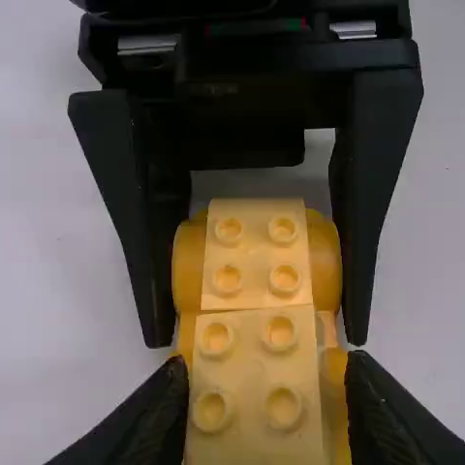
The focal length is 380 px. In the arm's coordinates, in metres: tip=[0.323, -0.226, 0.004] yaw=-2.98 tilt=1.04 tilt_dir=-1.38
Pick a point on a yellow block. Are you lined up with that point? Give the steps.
Yellow block: at (256, 363)
Going straight down, the gripper lands at: (268, 373)
Offset right in the picture ~ -0.003 m
Offset up in the picture ~ 0.002 m
Picture right, in the arm's axes = (cos(yaw), sin(yaw)) = (cos(-2.98), sin(-2.98)) = (-0.987, -0.161)
Picture up, in the arm's axes = (-sin(yaw), cos(yaw)) = (0.161, -0.987)
Move = offset right * picture right + offset up * picture up = -0.003 * (-0.987, -0.161) + 0.002 * (0.161, -0.987) = (0.003, -0.001) m
New position = tip + move = (0.323, -0.226) + (0.003, -0.001) = (0.326, -0.227) m
Distance to move = sqrt(0.003**2 + (-0.001)**2) = 0.003 m
Lined up (within 0.02 m)? 0.003 < 0.02, so yes
